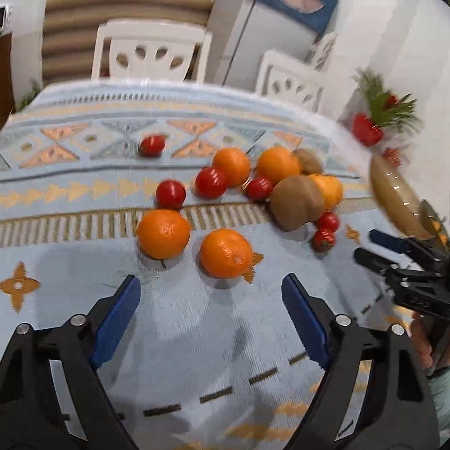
> To tow the red potted plant at 376,122 farther from the kiwi at 297,202, which way should the robot drag it, left or right?
Right
> If your gaze crosses the photo side to side and lands on the orange at 162,232 later than the kiwi at 297,202, which edge is it heading toward, left or right?
Left
> First claim: the small red fruit at 170,192 is closer to the camera than the red potted plant at 376,122. Second claim: the red potted plant at 376,122 is closer to the camera than the small red fruit at 170,192. Which should be accepted, the first claim or the second claim?
The first claim
> Cropping away the lower part of the picture bit by bit, which of the red potted plant at 376,122 or the orange at 162,232 is the last to remain?
The red potted plant
> Turn the picture a full 360 degrees. Is the orange at 162,232 now to the right or left of the red potted plant at 376,122?
Left
> Which would a lidar pulse from the camera bounce back from later: the red potted plant at 376,122 or the small red fruit at 170,192?
The red potted plant
